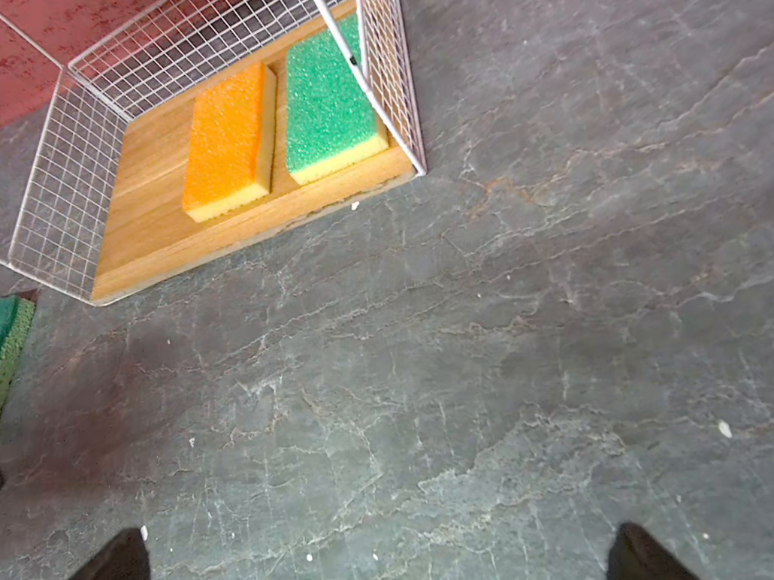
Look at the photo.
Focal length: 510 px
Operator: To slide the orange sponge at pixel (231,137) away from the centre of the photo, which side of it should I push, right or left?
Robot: Right.
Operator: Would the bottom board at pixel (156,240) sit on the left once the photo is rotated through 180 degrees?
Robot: No.
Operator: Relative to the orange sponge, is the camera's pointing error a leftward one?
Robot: No.
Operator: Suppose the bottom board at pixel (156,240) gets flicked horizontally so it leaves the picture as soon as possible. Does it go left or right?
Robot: Left.
